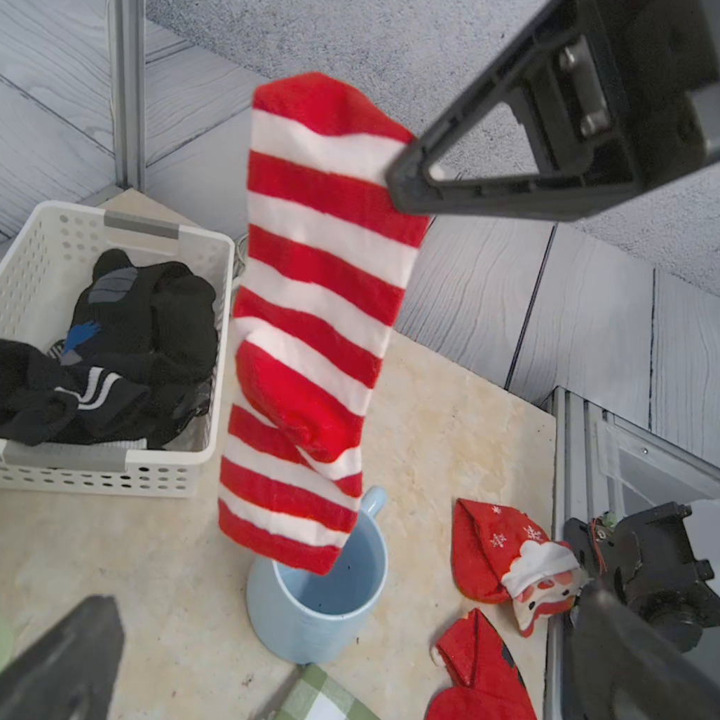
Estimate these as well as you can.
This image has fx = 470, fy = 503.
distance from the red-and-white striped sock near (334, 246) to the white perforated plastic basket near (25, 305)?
43.2 centimetres
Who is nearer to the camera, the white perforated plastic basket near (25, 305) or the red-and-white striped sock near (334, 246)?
the red-and-white striped sock
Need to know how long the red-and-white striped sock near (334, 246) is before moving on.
21.4 centimetres
